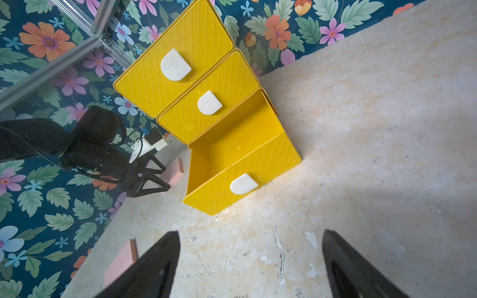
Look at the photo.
**Question:** Along the line the hand is pointing, how far ahead of the fingertips does the yellow drawer at x=246, y=145 lie? Use inches. Roughly is fine.
**Answer:** Around 10 in forward.

**Question:** Follow the gripper's pointing line: does it get within 1.2 in of the yellow drawer at x=246, y=145? (yes/no)
**Answer:** No.

